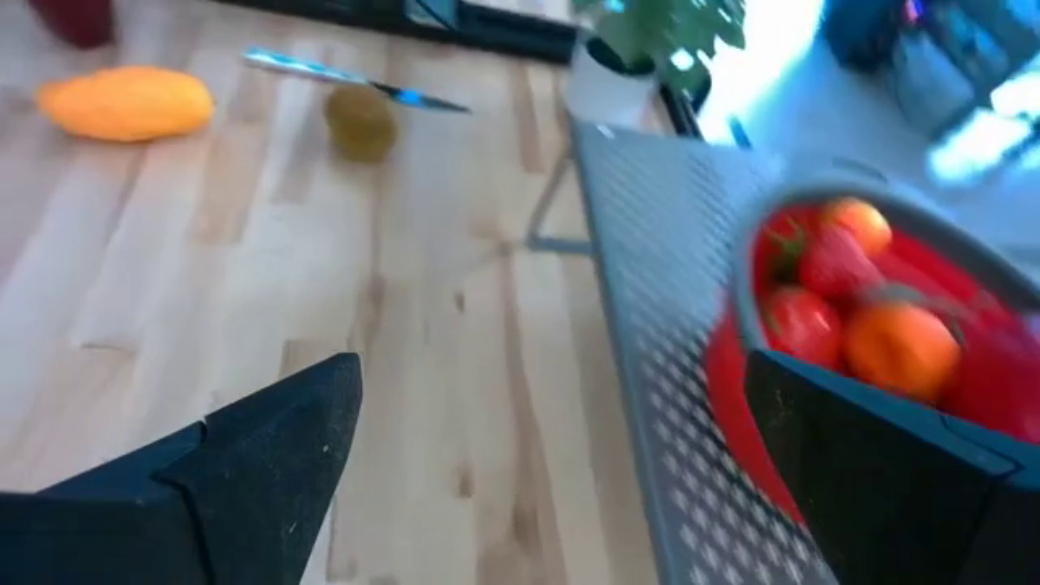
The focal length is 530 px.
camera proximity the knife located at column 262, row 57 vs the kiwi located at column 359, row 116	the kiwi
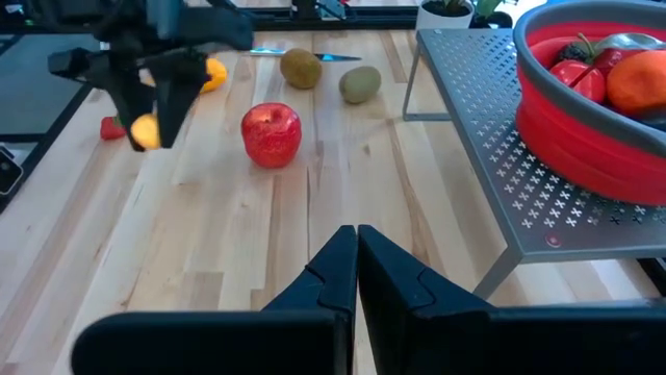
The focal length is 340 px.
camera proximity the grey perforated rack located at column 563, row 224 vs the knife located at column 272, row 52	the grey perforated rack
